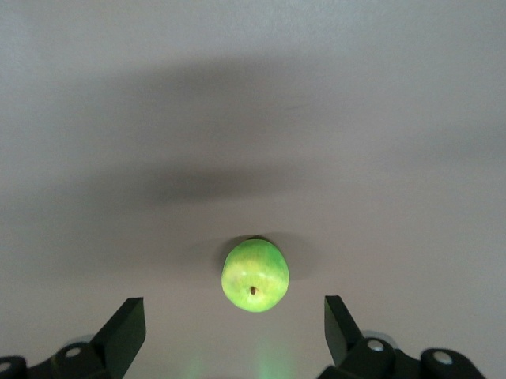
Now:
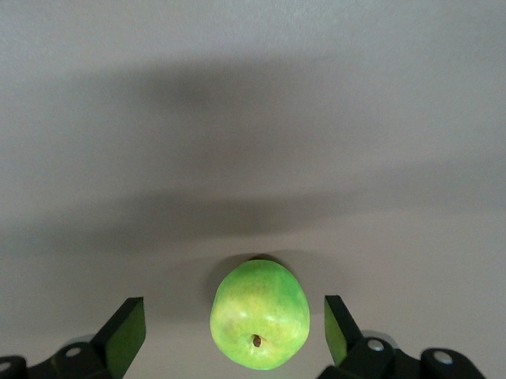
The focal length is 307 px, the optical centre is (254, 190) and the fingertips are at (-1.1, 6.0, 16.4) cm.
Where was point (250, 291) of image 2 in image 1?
[248, 257]
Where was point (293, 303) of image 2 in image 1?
[277, 265]
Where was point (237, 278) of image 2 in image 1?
[239, 250]
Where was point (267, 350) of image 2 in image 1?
[260, 297]
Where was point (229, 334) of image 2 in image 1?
[234, 286]
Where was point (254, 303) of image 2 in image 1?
[251, 265]
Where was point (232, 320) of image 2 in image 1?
[236, 277]
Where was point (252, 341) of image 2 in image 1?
[250, 291]
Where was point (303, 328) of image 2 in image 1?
[284, 282]
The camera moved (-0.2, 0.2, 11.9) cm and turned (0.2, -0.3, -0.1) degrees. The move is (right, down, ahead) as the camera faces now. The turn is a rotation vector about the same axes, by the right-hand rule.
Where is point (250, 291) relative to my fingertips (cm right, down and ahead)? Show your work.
Same point in image 1: (248, 257)
Lens distortion: small
Without the rotation = (248, 257) rotated by (-0.2, 0.3, 0.1) degrees = (249, 258)
Shift in y = 258 - 291 = -33 px
Pixels from centre = 258 - 190 = 68 px
Depth = (focal length * move down - pixels from centre * move ahead) / shift = (307 * 0.2 - 68 * 11.9) / (-33) = (61.4 - 809.2) / (-33) = -747.8 / (-33) = 22.7 cm
Right of the camera = (x - centre x) * depth / focal length = (250 - 254) * 22.7 / 307 = -0.3 cm
Down from the camera = (y - centre y) * depth / focal length = (291 - 190) * 22.7 / 307 = 7.5 cm
Offset = (right, down, depth) - fingertips = (-0.3, 7.5, 22.7) - (-1.1, 6.0, 16.4) = (0.8, 1.5, 6.3) cm
Would the fingertips close on that exact spot? no
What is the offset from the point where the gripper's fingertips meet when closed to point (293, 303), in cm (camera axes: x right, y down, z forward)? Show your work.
Same point in image 1: (277, 265)
Lens distortion: small
Without the rotation = (277, 265) rotated by (-0.2, 0.3, 0.1) degrees = (279, 266)
Shift in y = 266 - 303 = -37 px
Pixels from centre = 266 - 190 = 76 px
Depth = (focal length * move down - pixels from centre * move ahead) / shift = (307 * 0.2 - 76 * 11.9) / (-37) = (61.4 - 904.4) / (-37) = -843 / (-37) = 22.8 cm
Right of the camera = (x - centre x) * depth / focal length = (293 - 254) * 22.8 / 307 = 2.9 cm
Down from the camera = (y - centre y) * depth / focal length = (303 - 190) * 22.8 / 307 = 8.4 cm
Offset = (right, down, depth) - fingertips = (2.9, 8.4, 22.8) - (-1.1, 6.0, 16.4) = (4.0, 2.4, 6.4) cm
Would the fingertips close on that exact spot? no
